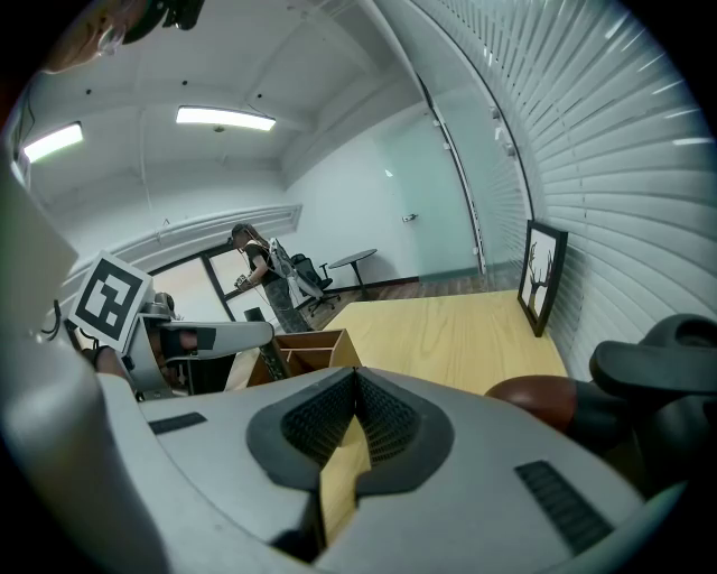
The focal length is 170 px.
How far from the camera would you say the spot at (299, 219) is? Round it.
343 centimeters

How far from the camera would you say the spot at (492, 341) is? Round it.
28 centimeters

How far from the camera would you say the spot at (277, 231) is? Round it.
334 centimeters

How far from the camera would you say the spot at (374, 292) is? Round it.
294 centimeters

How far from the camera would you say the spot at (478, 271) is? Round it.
213 centimeters

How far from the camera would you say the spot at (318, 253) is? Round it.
354 centimeters

